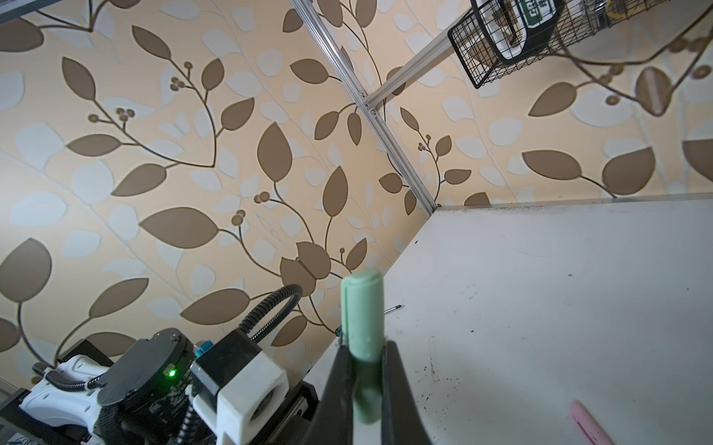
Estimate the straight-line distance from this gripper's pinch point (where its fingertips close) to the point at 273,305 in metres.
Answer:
0.130

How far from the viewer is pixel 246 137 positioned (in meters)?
0.680

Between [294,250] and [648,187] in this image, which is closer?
[648,187]

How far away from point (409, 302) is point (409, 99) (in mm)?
521

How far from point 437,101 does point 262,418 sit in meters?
0.685

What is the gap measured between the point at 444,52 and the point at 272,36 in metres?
0.490

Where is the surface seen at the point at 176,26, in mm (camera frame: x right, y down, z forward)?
(-461, -433, 605)

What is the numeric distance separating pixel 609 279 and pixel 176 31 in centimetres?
100.7

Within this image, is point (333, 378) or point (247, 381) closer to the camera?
point (333, 378)

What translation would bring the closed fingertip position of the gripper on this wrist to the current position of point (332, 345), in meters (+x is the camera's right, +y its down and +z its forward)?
(-0.089, 0.288, 0.600)

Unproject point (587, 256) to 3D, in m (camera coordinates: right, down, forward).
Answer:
(0.386, 0.066, 0.434)

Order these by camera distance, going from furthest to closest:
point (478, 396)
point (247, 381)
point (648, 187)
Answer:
point (648, 187)
point (478, 396)
point (247, 381)

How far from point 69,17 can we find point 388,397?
88.2cm

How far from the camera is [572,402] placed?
1.016 ft

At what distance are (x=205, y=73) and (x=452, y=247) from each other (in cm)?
77.3

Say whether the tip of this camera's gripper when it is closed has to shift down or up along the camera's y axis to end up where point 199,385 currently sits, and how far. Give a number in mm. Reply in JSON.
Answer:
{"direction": "down", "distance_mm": 38}

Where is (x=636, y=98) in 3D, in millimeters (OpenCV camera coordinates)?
(427, -175, 393)

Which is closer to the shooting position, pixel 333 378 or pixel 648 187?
pixel 333 378

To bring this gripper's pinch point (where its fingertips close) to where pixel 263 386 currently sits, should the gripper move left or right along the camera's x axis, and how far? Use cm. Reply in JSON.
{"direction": "left", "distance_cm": 5.5}

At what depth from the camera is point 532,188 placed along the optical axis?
0.618 m

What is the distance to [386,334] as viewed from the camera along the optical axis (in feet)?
1.954

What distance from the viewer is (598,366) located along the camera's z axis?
0.320 metres

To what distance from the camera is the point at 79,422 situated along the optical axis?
0.834ft

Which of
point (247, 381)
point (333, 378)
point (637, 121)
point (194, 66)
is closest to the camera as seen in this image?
point (333, 378)

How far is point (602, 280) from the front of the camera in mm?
392

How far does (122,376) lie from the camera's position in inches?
7.37

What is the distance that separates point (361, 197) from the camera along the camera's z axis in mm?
843
